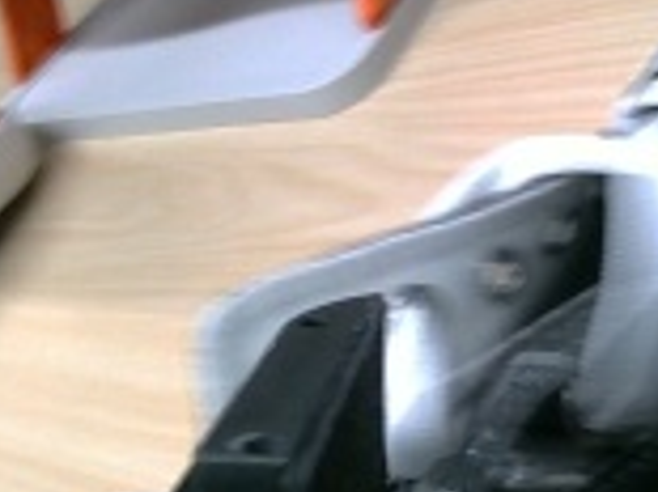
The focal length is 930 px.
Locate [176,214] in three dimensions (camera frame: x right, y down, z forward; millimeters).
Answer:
(-53, -11, 352)

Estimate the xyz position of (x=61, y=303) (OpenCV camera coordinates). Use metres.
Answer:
(-0.093, 0.021, 0.353)

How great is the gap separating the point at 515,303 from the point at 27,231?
310 millimetres

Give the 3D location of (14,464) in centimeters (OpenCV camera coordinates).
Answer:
(-9.3, 6.7, 30.0)

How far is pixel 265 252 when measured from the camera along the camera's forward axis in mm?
304

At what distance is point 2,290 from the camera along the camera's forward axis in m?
0.386

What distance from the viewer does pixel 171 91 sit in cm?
40.2

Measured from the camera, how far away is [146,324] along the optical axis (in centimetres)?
31.4

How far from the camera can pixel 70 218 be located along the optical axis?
1.309 ft

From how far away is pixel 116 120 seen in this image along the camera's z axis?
42.2 cm

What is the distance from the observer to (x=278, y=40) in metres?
0.379

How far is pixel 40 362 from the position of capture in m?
0.334

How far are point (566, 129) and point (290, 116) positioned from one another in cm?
12.3

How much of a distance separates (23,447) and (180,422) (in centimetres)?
6.3

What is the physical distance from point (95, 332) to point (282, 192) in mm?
78

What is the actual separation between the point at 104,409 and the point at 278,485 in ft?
0.773

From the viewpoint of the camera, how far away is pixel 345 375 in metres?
0.083
